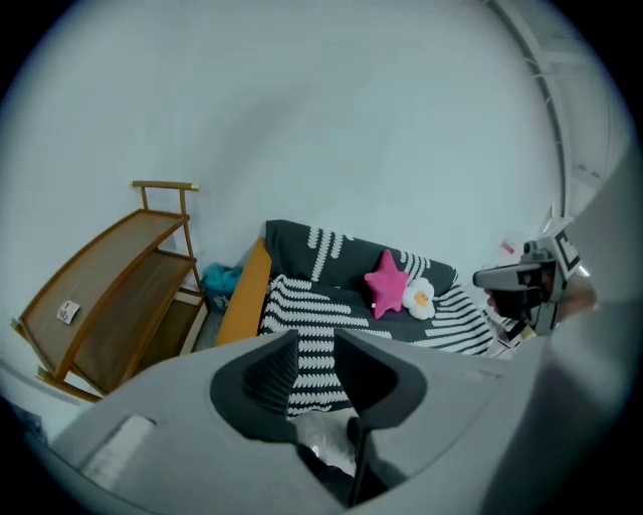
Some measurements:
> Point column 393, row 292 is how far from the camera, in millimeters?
706 millimeters
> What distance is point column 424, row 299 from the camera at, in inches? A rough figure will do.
32 inches
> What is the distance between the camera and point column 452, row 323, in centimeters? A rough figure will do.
80 centimeters
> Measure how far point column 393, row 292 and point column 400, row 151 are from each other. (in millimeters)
641 millimeters
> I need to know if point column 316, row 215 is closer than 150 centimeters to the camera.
Yes
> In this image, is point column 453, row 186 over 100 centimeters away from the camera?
No
